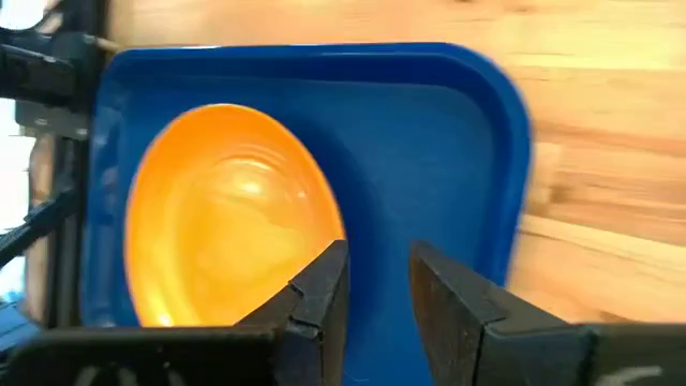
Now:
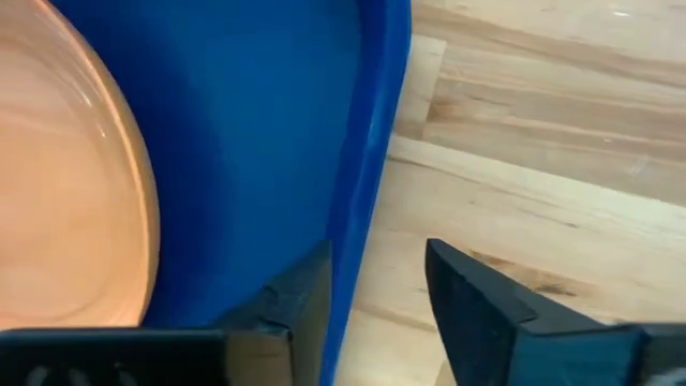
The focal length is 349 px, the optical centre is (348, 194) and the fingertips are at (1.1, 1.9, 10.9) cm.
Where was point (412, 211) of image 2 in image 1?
[544, 274]
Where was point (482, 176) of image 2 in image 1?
[604, 246]
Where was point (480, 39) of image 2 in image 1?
[592, 142]
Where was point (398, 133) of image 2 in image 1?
[525, 212]
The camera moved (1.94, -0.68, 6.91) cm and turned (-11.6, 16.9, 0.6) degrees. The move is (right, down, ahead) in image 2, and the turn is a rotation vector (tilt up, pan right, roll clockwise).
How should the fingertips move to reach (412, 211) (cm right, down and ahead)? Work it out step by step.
Same point in image 1: (544, 274)
Lens distortion: small, but the point shifts too little to triangulate reliably
Depth by eye: about 16.7 cm
Right of the camera = (x - centre x) * depth / focal length = (412 - 348) * 16.7 / 349 = 3.1 cm
Down from the camera = (y - centre y) * depth / focal length = (211 - 194) * 16.7 / 349 = 0.8 cm
Offset = (right, down, depth) - fingertips = (3.1, 0.8, 16.7) - (1.1, 1.9, 10.9) = (2.0, -1.1, 5.8) cm
Between the fingers? no
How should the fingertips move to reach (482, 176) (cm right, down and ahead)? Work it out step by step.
Same point in image 1: (604, 246)
Lens distortion: small, but the point shifts too little to triangulate reliably
Depth by eye: about 15.8 cm
Right of the camera = (x - centre x) * depth / focal length = (482 - 348) * 15.8 / 349 = 6.1 cm
Down from the camera = (y - centre y) * depth / focal length = (176 - 194) * 15.8 / 349 = -0.8 cm
Offset = (right, down, depth) - fingertips = (6.1, -0.8, 15.8) - (1.1, 1.9, 10.9) = (5.0, -2.7, 4.9) cm
Between the fingers? no
